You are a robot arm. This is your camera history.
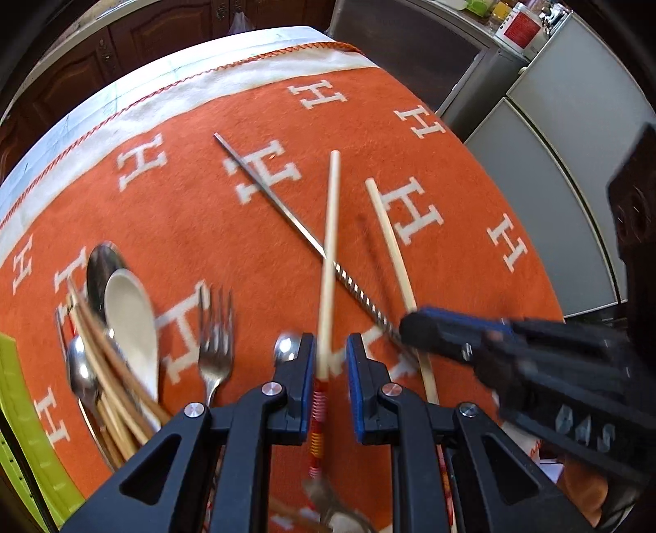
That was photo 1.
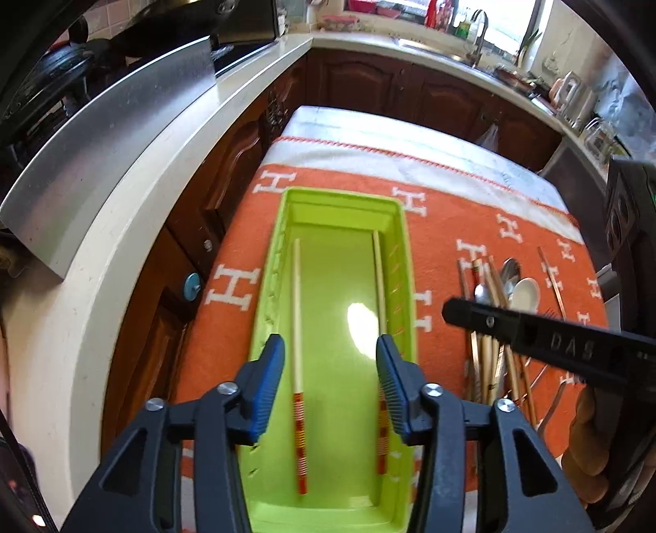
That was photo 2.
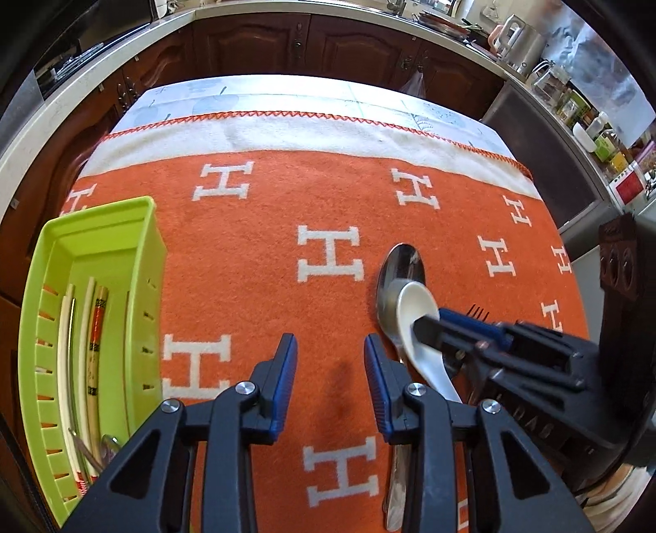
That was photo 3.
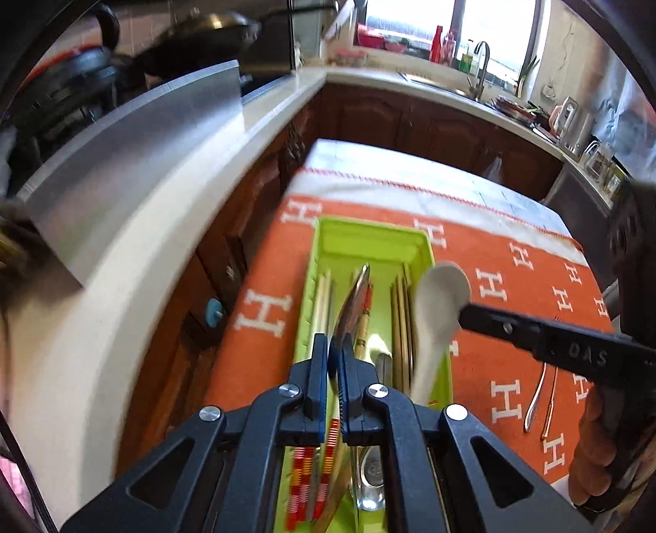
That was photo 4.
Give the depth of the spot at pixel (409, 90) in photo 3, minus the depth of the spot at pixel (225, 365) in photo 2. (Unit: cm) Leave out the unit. 47.3
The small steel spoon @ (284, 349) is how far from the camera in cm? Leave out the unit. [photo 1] 13.5
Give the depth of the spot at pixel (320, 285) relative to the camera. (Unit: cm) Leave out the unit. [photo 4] 24.9
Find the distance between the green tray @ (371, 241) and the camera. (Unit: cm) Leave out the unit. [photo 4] 26.6
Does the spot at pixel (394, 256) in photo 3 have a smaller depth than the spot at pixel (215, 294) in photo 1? Nope
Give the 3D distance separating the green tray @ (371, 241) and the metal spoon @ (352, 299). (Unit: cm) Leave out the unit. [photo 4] 15.8
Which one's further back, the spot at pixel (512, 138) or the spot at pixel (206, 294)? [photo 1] spot at pixel (512, 138)
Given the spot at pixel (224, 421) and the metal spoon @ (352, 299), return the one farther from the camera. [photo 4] metal spoon @ (352, 299)
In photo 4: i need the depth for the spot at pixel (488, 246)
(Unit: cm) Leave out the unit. 32.1
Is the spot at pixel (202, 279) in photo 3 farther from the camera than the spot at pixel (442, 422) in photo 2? Yep
